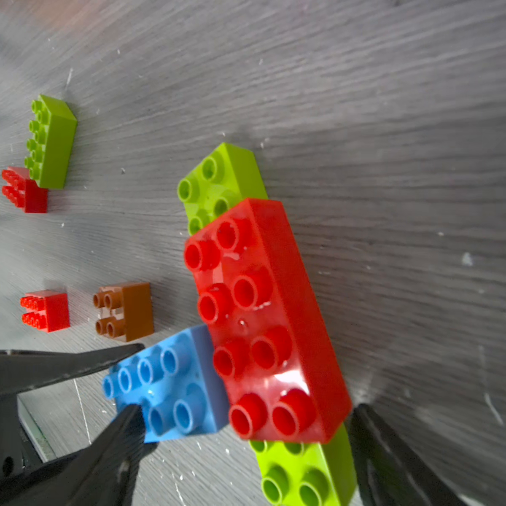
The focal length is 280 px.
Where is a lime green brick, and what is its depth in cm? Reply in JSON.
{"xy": [222, 181], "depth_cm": 10.4}
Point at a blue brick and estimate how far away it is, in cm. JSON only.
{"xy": [169, 380], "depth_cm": 9.9}
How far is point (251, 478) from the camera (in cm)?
14.2
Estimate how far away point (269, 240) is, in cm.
8.8
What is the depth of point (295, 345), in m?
0.081
